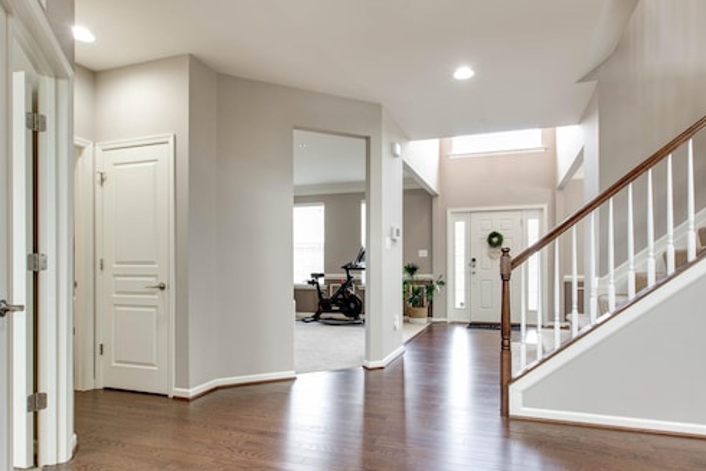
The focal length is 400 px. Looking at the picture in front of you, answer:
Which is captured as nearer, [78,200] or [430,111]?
[78,200]

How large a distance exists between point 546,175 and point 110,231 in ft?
20.5

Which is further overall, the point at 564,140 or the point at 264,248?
the point at 564,140

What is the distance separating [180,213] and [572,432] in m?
3.08

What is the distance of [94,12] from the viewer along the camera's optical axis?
276cm

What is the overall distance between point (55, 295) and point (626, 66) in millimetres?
4399

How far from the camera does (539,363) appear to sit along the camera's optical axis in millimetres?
2520

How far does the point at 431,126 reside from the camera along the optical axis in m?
4.67

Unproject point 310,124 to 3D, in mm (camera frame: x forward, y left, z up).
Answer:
(3828, 376, 1004)

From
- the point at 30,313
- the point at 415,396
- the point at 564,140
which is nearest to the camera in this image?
the point at 30,313

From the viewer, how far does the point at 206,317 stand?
3.27m

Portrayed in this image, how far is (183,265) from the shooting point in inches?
123

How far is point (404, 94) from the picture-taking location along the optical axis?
12.6 feet

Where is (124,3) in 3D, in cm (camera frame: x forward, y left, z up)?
(267, 138, 140)

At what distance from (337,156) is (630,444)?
4992 millimetres

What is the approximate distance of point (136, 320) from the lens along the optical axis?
327cm

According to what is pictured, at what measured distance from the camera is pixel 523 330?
8.43ft

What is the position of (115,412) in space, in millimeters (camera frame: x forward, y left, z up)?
(2827, 1628, -1231)

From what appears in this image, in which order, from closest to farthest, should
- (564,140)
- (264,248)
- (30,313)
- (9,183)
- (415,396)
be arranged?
(9,183) < (30,313) < (415,396) < (264,248) < (564,140)

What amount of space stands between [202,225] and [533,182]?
18.3 feet

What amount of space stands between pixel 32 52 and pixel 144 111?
1318 mm

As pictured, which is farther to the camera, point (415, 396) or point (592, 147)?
point (592, 147)

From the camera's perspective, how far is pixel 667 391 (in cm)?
225
